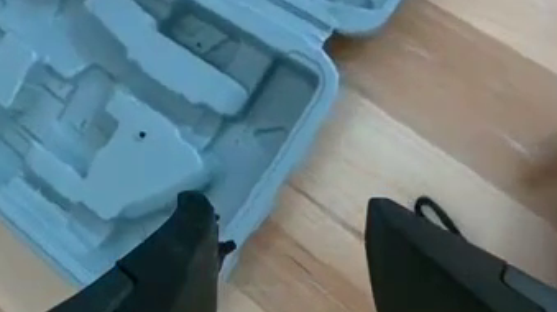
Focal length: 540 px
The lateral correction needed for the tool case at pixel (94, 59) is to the left.
